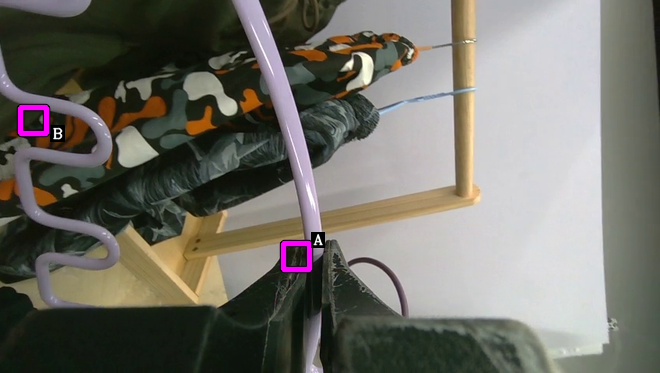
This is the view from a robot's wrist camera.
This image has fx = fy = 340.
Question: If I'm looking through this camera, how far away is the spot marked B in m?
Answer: 0.335

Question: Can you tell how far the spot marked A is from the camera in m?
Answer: 0.116

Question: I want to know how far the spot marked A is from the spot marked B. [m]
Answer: 0.377

